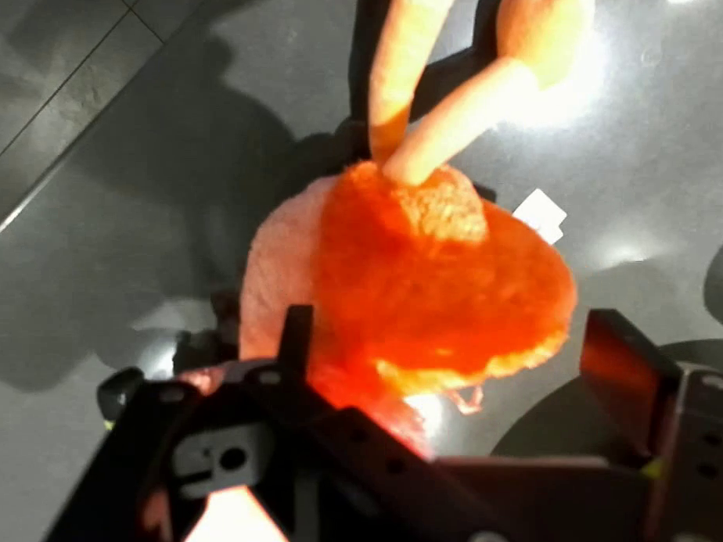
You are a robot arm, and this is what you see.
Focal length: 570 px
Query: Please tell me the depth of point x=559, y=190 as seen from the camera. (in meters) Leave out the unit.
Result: 0.217
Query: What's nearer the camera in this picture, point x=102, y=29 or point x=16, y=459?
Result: point x=16, y=459
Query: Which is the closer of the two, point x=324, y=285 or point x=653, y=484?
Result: point x=653, y=484
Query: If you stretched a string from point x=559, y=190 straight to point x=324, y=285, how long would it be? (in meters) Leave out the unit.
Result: 0.109
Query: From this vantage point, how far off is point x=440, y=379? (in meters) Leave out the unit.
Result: 0.152
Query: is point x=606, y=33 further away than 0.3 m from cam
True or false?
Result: False.
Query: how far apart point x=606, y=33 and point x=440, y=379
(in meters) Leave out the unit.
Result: 0.132
